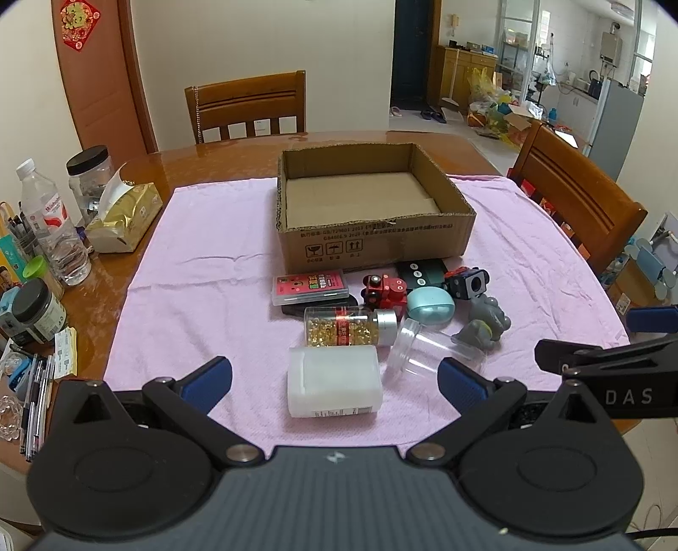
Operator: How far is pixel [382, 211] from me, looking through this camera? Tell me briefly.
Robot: The camera is separated from pixel [382, 211] by 0.473 m.
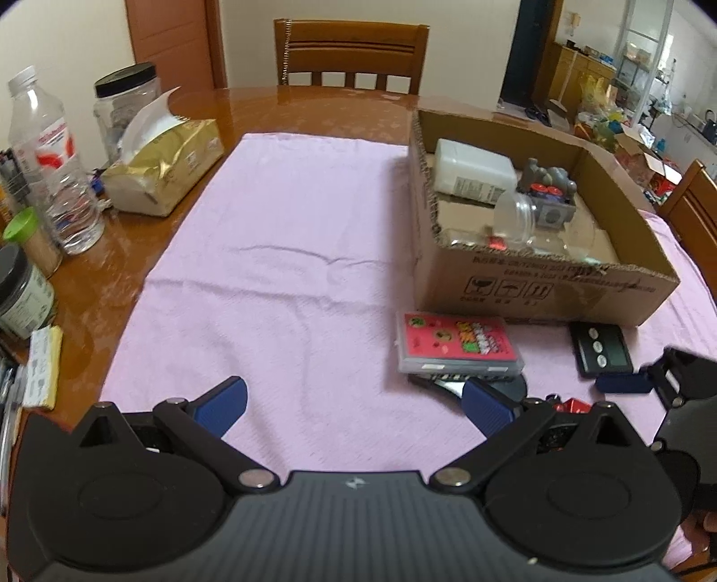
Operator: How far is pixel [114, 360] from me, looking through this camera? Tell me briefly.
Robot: The camera is separated from pixel [114, 360] by 0.210 m.
